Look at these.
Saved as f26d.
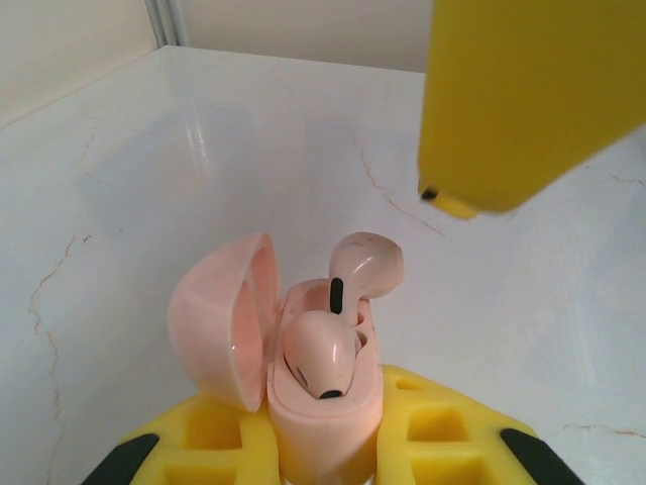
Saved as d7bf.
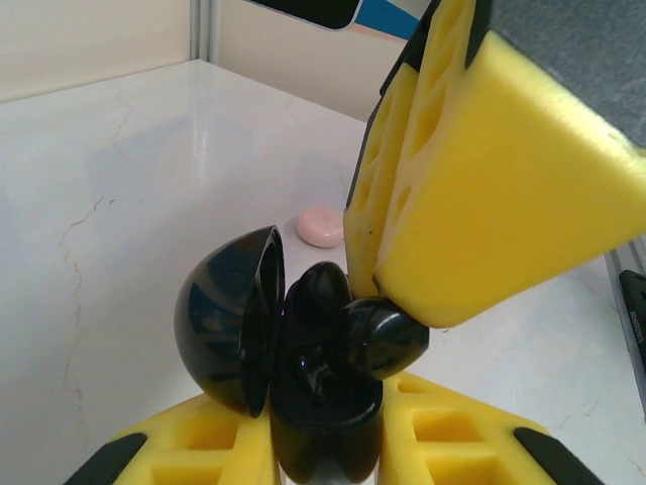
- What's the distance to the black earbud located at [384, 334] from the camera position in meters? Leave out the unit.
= 0.061
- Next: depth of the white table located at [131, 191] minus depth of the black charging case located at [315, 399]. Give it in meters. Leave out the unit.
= 0.316
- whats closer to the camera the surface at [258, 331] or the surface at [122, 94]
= surface at [258, 331]
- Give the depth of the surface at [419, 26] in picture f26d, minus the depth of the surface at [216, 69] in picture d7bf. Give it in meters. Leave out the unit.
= -0.157
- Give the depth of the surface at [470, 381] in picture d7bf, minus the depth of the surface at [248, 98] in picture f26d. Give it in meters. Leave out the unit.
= -0.188
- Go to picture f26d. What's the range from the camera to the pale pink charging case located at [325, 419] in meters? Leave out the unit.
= 0.063
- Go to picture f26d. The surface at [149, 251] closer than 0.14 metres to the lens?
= No
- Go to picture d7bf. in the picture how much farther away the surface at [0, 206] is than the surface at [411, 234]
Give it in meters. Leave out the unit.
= 0.273
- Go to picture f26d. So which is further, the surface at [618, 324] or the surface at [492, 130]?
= surface at [618, 324]
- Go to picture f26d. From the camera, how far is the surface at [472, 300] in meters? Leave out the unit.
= 0.251
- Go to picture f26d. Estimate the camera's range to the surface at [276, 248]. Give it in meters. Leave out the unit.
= 0.290
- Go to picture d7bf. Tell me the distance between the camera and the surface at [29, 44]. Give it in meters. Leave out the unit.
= 0.493
